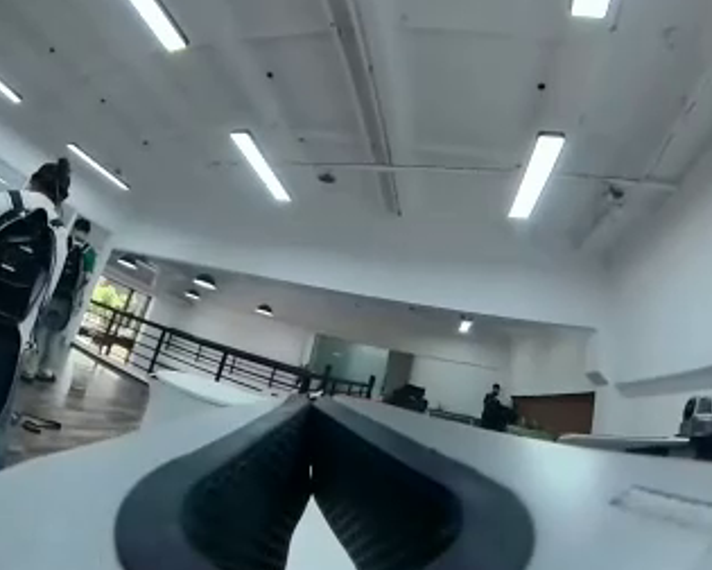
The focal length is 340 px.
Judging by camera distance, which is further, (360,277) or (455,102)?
(360,277)

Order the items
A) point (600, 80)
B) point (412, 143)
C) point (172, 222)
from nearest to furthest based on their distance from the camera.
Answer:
point (600, 80) < point (412, 143) < point (172, 222)

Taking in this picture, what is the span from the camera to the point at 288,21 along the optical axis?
2.274 meters

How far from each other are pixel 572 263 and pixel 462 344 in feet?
9.272

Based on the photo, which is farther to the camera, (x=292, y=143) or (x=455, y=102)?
(x=292, y=143)

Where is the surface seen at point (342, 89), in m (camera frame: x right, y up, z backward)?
(-0.091, 1.869, -2.933)

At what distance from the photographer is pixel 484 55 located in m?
2.198

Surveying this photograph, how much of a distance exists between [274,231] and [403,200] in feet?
6.788

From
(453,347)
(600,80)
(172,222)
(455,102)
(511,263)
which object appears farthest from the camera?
(453,347)

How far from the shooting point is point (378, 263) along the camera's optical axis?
4803 millimetres

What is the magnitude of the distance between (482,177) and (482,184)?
0.465 ft

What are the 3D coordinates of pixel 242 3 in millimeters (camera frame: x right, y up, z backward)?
(-879, 2320, -2128)

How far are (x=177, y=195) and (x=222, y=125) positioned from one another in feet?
8.087

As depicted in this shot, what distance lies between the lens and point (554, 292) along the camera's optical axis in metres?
4.250

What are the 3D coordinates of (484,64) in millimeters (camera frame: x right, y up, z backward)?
(1058, 1666, -2275)

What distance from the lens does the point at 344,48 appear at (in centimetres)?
226.1

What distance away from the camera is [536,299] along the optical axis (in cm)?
426.9

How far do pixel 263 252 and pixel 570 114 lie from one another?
429.5 cm

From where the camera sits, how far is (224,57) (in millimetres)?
2746

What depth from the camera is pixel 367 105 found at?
2831 mm

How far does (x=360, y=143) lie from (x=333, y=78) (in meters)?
0.934

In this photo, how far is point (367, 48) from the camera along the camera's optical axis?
2267 mm

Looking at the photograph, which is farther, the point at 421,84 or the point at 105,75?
the point at 105,75
